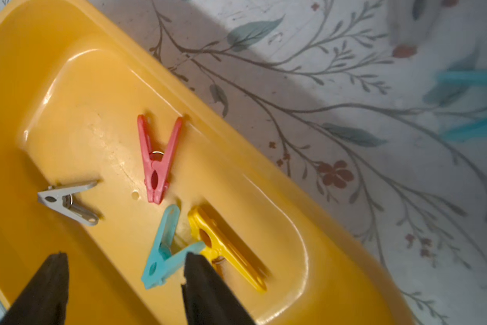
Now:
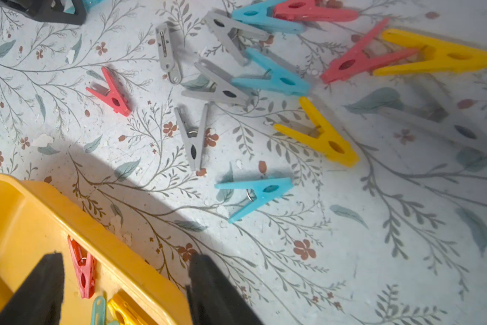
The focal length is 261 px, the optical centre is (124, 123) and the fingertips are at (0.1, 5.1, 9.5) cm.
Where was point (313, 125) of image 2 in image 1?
out of view
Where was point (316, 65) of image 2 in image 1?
out of view
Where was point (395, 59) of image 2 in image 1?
out of view
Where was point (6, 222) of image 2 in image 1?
[47, 80]
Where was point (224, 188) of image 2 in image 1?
[450, 80]
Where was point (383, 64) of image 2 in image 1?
out of view
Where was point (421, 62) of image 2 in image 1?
out of view
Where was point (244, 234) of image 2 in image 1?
[460, 164]
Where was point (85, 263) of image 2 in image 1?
[161, 158]
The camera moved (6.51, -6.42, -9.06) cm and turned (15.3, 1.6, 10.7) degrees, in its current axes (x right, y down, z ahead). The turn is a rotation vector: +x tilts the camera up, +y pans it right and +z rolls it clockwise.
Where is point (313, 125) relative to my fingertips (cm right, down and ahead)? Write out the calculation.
In image 1: out of view, so can't triangulate
Depth ≈ 20.7 cm
Right of the camera = (x - centre x) · depth / focal length = (313 - 124) · 20.7 / 261 = 15.0 cm
Down from the camera = (y - centre y) · depth / focal length = (125 - 123) · 20.7 / 261 = 0.2 cm
Offset = (right, down, depth) - fingertips = (15.0, 0.2, 20.7) - (0.1, 5.1, 9.5) = (14.9, -4.9, 11.2) cm
Is that point where the fingertips would close? no
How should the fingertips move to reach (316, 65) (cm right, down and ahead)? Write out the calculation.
In image 1: out of view, so can't triangulate
Depth ≈ 21.0 cm
Right of the camera ≈ 15.5 cm
Down from the camera ≈ -4.3 cm
Offset = (right, down, depth) - fingertips = (15.5, -4.3, 21.0) - (0.1, 5.1, 9.5) = (15.4, -9.4, 11.5) cm
Is that point where the fingertips would close? no
